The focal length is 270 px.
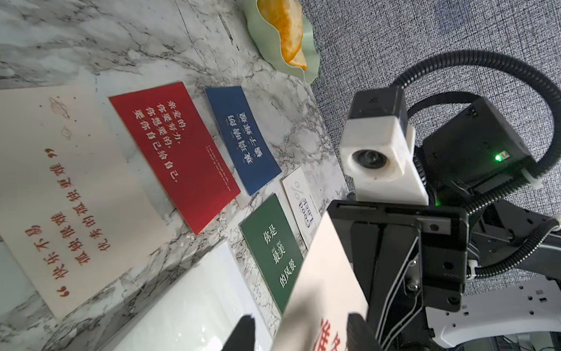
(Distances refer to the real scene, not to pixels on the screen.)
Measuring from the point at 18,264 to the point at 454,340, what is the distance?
530 millimetres

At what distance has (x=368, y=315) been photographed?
134 millimetres

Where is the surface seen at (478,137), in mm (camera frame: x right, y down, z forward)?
(141, -25, 185)

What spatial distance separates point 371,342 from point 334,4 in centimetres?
74.8

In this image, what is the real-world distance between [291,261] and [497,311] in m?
0.31

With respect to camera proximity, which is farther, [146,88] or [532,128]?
[532,128]

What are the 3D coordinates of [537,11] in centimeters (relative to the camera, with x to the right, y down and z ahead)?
(51.6, -31.0, 50.9)

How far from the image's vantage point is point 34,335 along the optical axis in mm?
170

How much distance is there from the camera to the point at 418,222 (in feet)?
0.54

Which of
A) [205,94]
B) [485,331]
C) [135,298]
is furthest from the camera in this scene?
[485,331]

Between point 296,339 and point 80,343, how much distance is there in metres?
0.18

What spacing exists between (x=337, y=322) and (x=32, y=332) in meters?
0.18

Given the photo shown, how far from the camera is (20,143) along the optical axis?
0.19 m

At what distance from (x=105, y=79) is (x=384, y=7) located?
619 millimetres

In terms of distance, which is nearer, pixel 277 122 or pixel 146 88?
pixel 146 88

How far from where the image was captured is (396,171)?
14.4 centimetres

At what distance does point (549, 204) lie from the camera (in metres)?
0.59

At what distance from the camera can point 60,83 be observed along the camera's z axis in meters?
0.22

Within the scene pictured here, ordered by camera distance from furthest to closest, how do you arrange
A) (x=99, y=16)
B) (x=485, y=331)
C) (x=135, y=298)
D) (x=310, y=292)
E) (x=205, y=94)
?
(x=485, y=331)
(x=205, y=94)
(x=99, y=16)
(x=135, y=298)
(x=310, y=292)

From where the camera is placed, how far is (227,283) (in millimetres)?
291

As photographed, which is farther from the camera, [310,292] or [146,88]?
[146,88]

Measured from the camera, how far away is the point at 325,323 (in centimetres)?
9.3

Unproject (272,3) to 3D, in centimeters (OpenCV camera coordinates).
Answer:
(-1.2, -26.3, 44.3)
